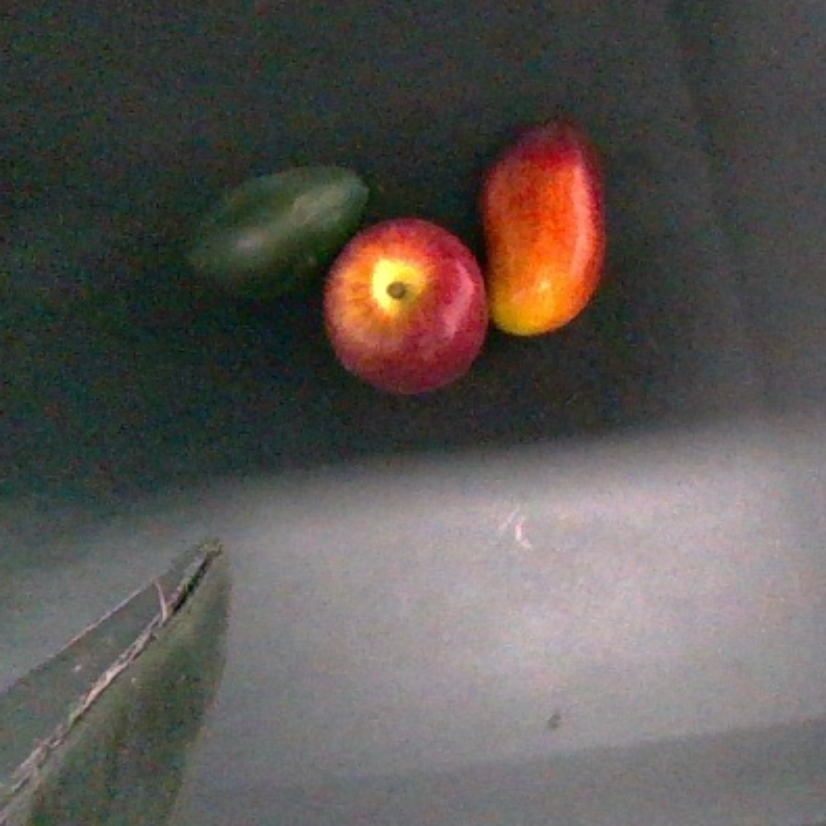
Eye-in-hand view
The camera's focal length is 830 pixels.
To grasp the round glossy apple at (407, 305), the gripper must open about 72mm.
